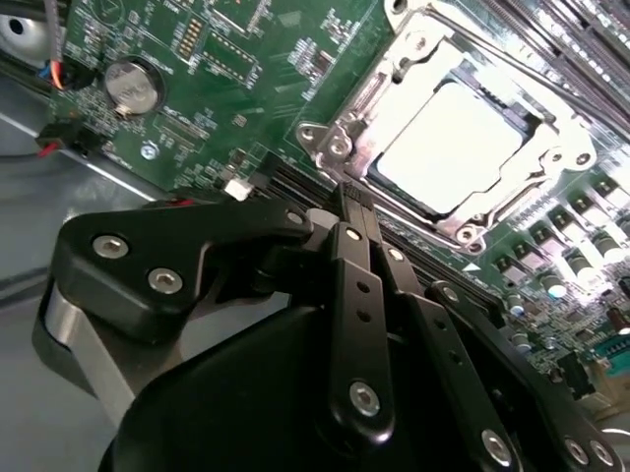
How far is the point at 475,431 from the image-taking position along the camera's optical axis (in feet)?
0.220

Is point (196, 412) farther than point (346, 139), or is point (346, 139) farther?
point (346, 139)

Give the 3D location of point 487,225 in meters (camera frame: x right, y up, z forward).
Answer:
(0.075, 0.004, 0.169)

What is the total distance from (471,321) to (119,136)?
156mm

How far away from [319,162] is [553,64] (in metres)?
0.090

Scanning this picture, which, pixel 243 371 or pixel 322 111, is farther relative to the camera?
pixel 322 111

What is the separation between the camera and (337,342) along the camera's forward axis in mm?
74

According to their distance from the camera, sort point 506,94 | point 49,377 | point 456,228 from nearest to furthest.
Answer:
point 49,377 → point 506,94 → point 456,228

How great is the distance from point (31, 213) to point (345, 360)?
0.131 metres

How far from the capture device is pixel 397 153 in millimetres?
151

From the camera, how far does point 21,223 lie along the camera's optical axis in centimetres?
13.4

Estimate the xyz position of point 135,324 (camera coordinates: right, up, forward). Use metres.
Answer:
(-0.032, -0.016, 0.070)

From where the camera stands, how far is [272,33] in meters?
0.138

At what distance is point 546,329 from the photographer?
211 millimetres

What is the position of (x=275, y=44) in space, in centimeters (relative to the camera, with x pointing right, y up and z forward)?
(-1.4, 6.8, 14.0)

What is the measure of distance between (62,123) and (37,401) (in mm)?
105

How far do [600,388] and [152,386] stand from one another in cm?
23.4

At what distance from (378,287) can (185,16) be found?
11.7cm

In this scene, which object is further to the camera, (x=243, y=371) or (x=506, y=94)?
(x=506, y=94)

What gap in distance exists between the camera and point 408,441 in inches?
2.76

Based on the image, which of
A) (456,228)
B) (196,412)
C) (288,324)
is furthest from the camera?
(456,228)

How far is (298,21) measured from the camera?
134mm

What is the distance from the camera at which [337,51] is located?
5.48 inches
